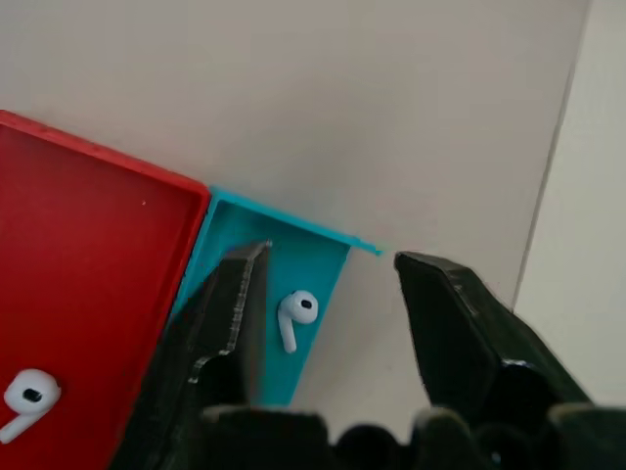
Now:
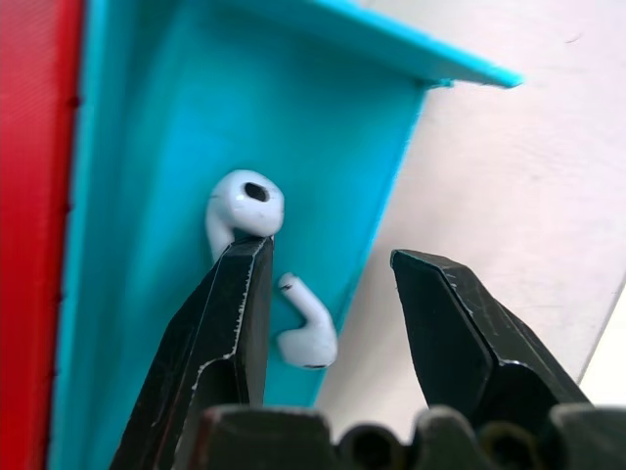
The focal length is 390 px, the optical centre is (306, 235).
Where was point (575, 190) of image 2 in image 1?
hidden
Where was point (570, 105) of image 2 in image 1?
hidden
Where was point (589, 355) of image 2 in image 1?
hidden
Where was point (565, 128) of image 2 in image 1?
hidden
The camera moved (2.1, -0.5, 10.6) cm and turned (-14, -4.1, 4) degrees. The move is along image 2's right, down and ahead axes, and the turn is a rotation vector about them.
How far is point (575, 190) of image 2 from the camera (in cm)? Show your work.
In image 1: hidden, so can't triangulate
Depth by eye: about 12.7 cm
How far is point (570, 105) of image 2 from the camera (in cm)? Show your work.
In image 1: hidden, so can't triangulate
Depth by eye: about 11.4 cm
